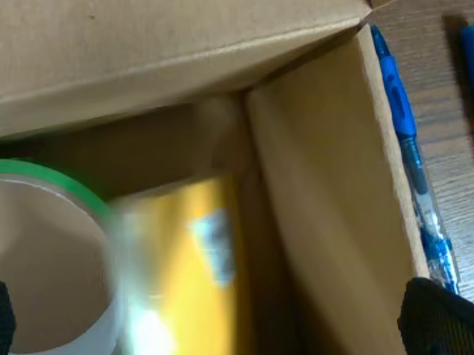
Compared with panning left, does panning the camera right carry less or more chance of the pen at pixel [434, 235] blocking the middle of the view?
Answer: More.
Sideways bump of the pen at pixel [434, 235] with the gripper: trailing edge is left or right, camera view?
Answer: Left.
